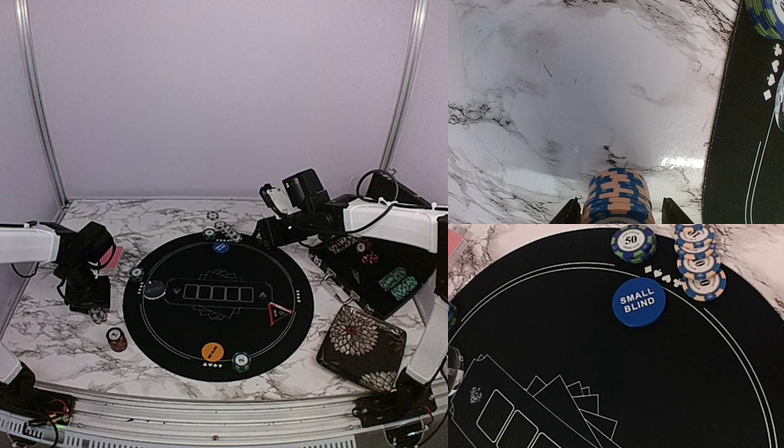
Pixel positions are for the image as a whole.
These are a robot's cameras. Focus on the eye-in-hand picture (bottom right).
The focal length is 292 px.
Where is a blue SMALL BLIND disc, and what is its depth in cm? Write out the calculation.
Position in the image: (637, 303)
Endpoints: (620, 321), (657, 283)
Apparent size = √((657 - 620)² + (321 - 283)²) = 53 px
Actual size ≈ 4.8 cm
Depth = focal length × actual size / apparent size = 292 × 4.8 / 53 = 26.4 cm
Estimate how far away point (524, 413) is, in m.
0.25
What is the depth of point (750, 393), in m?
0.22
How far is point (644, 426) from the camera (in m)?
0.23
